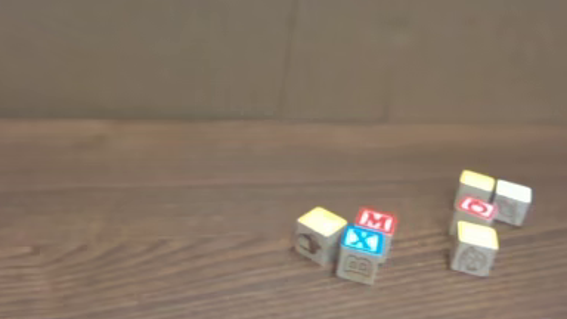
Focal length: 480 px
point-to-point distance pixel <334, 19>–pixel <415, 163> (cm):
20.3
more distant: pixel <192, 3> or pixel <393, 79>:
pixel <393, 79>
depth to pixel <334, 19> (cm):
60.4
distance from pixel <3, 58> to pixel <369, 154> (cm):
44.3
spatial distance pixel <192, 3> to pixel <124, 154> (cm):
19.4
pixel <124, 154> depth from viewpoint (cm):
51.8
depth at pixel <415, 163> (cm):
56.6
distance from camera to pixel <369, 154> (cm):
57.5
